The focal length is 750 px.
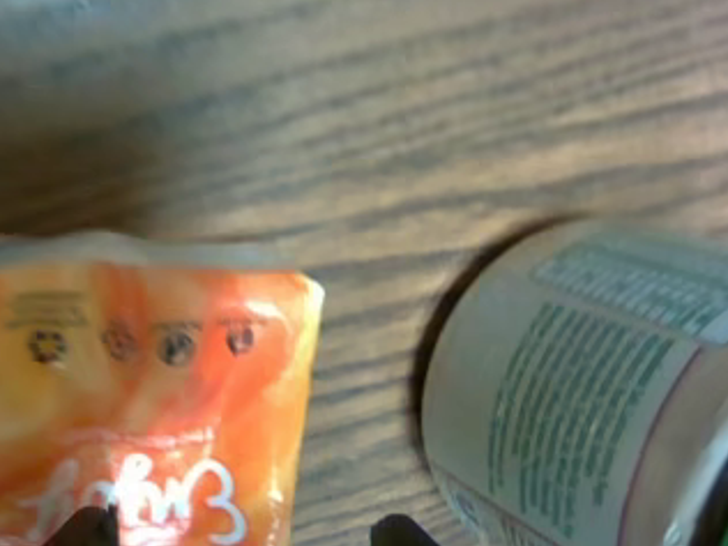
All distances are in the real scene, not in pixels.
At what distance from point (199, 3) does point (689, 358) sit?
8.2cm

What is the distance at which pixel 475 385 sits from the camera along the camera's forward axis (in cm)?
12.5

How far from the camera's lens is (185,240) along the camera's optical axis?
114 millimetres

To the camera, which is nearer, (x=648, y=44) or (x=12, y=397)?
(x=12, y=397)

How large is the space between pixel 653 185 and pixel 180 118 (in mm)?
96

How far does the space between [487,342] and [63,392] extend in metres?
0.069

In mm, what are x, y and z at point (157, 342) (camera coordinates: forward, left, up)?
(85, 24, -8)

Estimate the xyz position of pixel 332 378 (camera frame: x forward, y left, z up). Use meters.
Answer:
(0.134, 0.006, -0.019)

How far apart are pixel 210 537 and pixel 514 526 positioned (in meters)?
0.048

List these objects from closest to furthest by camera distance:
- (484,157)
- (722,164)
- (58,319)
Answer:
1. (58,319)
2. (484,157)
3. (722,164)

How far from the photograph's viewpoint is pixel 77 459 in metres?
0.086

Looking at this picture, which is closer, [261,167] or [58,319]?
[58,319]

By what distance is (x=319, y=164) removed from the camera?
0.402 feet

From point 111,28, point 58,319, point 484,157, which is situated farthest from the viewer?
point 484,157

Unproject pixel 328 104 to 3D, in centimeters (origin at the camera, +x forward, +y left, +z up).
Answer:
(12.1, 0.6, 2.7)

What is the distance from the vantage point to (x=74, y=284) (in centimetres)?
8.1

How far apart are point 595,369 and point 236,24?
0.071m

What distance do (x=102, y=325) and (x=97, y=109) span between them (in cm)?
3.8

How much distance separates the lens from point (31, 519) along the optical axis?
0.085 m

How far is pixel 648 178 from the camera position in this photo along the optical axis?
0.156 meters

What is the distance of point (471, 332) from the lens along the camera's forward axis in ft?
0.428

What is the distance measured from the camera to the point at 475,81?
0.132 m
